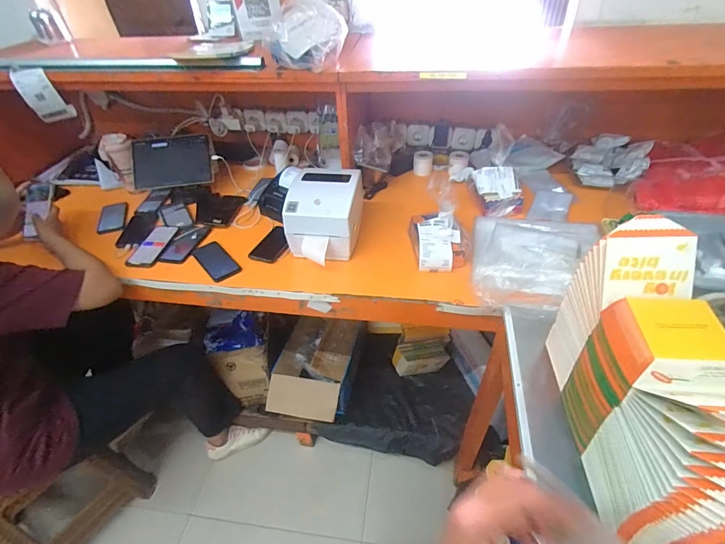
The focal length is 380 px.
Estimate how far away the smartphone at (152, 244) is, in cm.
106.6
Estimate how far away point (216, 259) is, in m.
0.999
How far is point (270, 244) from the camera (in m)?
1.049
